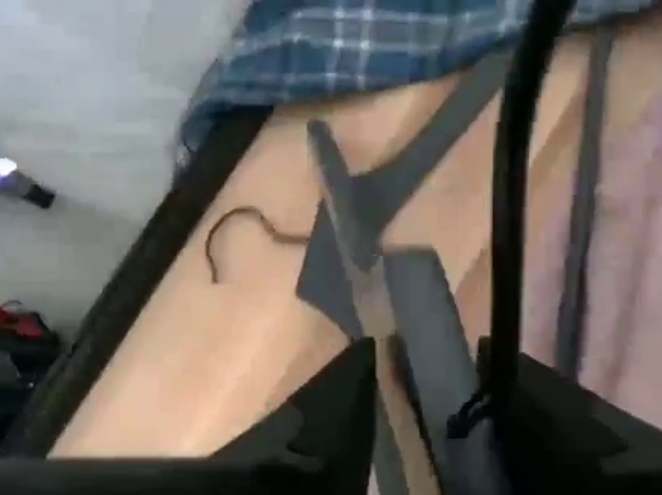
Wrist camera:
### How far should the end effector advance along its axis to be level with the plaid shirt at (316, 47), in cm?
25.6 centimeters.

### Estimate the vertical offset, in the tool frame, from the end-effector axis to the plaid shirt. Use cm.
8.8 centimeters up.

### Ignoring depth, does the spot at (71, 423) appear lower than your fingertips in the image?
Yes.

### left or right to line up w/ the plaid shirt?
Left.

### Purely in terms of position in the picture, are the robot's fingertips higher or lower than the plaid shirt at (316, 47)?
Lower.

